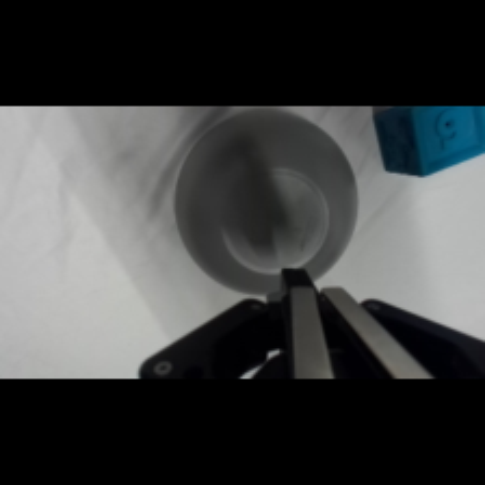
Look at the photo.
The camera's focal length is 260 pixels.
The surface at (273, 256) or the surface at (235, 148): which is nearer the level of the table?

surface at (235, 148)

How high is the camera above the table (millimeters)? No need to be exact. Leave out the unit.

261

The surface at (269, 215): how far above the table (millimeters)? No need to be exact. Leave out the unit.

67

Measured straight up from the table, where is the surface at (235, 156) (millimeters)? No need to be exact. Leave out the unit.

51

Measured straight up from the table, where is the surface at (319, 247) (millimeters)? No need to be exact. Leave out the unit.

64

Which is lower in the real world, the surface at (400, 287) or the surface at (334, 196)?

surface at (400, 287)

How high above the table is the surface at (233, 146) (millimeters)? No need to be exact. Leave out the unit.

44

